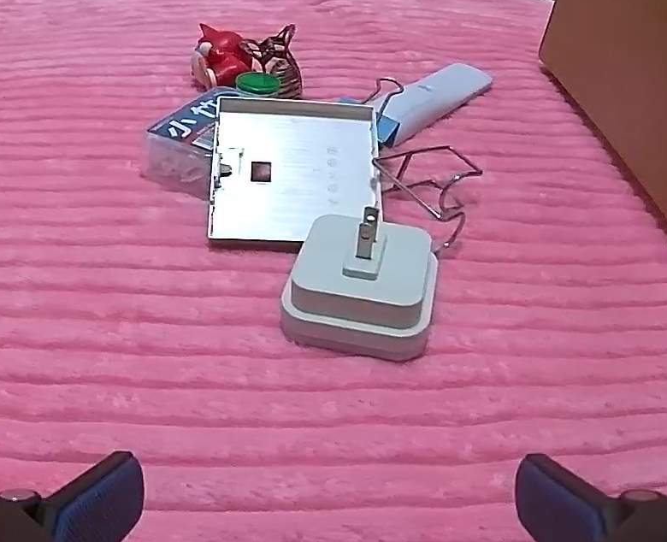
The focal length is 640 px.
**Is it the case that the point at [448, 211] is closer to the camera than the point at [154, 462]?
(A) Yes (B) No**
B

**Identify the one closer to the camera: the point at [616, 185] or the point at [120, 292].
(A) the point at [120, 292] (B) the point at [616, 185]**
A

**the camera and the point at [571, 262] less than 8 inches apart?
(A) No (B) Yes**
A

**the depth at the point at [374, 262]?
(A) 50.9 inches (B) 23.2 inches (C) 10.6 inches**
C

**please estimate depth for the point at [156, 231]
(A) 7.8 inches (B) 12.6 inches (C) 2.9 inches (D) 4.8 inches**
B

**In three-dimensional space, how far apart are the point at [154, 462] and the point at [616, 185]?
(A) 13.5 inches (B) 20.8 inches**
A

